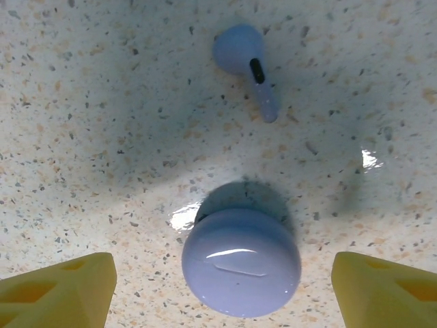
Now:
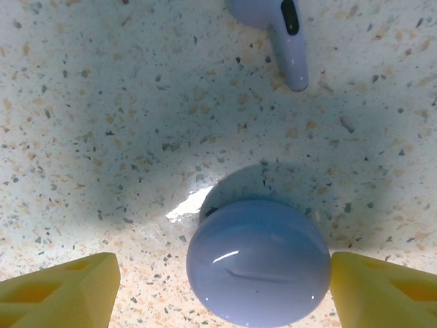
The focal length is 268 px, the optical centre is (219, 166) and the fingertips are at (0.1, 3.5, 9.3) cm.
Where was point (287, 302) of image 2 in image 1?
[264, 294]
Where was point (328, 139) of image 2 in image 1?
[297, 160]
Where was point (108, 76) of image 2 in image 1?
[121, 108]
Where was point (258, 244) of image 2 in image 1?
[242, 244]
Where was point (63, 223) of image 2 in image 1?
[79, 225]
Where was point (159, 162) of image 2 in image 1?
[160, 176]
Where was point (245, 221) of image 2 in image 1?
[229, 225]
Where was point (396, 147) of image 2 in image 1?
[352, 166]
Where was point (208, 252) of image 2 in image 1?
[200, 251]
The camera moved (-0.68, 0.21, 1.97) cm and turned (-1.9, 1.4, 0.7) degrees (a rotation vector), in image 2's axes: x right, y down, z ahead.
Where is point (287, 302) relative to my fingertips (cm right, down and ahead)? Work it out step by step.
Same point in image 1: (264, 294)
Lens distortion: small
Without the rotation = (264, 294) rotated by (1.9, -1.4, -0.7) degrees = (258, 282)
Parallax in x = 258 - 287 = -29 px
Pixels from centre = 258 - 219 = 39 px
Depth = (focal length * move right - pixels from centre * move ahead) / parallax = (268 * (-0.68) - 39 * 1.97) / (-29) = (-182.24 - 76.83) / (-29) = -259.07 / (-29) = 8.9 cm
Right of the camera = (x - centre x) * depth / focal length = (287 - 219) * 8.9 / 268 = 2.3 cm
Down from the camera = (y - centre y) * depth / focal length = (302 - 166) * 8.9 / 268 = 4.5 cm
Offset = (right, down, depth) - fingertips = (2.3, 4.5, 8.9) - (0.1, 3.5, 9.3) = (2.2, 1.0, -0.4) cm
Between the fingers? maybe
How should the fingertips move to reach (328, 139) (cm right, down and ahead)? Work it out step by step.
Same point in image 1: (297, 160)
Lens distortion: small
Without the rotation = (297, 160) rotated by (1.9, -1.4, -0.7) degrees = (290, 150)
Parallax in x = 290 - 328 = -38 px
Pixels from centre = 290 - 219 = 71 px
Depth = (focal length * move right - pixels from centre * move ahead) / parallax = (268 * (-0.68) - 71 * 1.97) / (-38) = (-182.24 - 139.87) / (-38) = -322.11 / (-38) = 8.5 cm
Right of the camera = (x - centre x) * depth / focal length = (328 - 219) * 8.5 / 268 = 3.5 cm
Down from the camera = (y - centre y) * depth / focal length = (139 - 166) * 8.5 / 268 = -0.9 cm
Offset = (right, down, depth) - fingertips = (3.5, -0.9, 8.5) - (0.1, 3.5, 9.3) = (3.4, -4.4, -0.8) cm
Between the fingers? no
